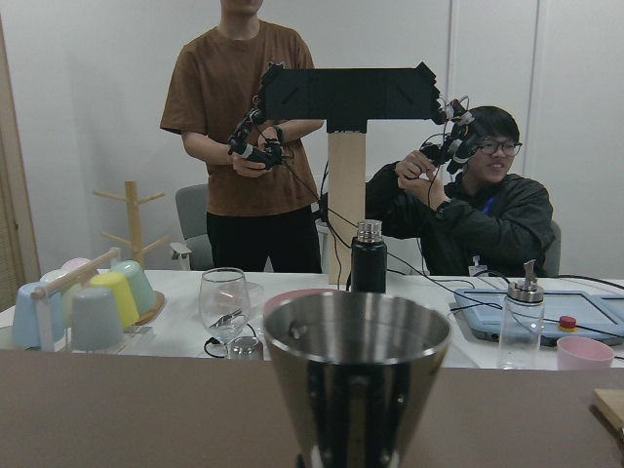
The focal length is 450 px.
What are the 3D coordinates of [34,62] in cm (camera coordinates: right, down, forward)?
(-147.3, -92.2, 239.3)

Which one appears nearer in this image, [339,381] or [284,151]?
[339,381]

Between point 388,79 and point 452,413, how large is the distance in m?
0.821

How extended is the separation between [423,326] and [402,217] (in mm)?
1492

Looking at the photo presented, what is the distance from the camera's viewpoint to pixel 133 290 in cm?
79.6

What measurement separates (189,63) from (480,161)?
0.978 m

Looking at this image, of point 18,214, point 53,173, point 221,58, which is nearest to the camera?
point 221,58

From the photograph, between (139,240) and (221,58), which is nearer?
(139,240)

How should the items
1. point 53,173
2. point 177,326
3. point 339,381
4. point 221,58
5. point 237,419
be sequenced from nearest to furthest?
point 339,381 < point 237,419 < point 177,326 < point 221,58 < point 53,173

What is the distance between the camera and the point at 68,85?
2.416 metres

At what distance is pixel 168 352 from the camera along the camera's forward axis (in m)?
0.838

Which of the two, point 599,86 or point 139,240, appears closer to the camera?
point 139,240

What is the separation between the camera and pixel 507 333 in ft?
2.340

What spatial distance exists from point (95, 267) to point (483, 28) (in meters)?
2.273

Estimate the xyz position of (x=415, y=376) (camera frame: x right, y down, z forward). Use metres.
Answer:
(0.021, 0.028, 0.092)

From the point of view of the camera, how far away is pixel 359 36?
2363 mm

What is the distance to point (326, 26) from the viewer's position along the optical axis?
2359 mm

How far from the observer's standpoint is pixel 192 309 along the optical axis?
3.406 ft

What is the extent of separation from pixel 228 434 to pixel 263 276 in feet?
2.689

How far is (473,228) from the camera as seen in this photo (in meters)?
1.342

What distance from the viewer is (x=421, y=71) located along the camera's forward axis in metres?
1.075

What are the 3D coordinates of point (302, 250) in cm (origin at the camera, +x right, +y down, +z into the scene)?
(-3.5, 4.9, 165.1)

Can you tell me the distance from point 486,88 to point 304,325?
257.5cm
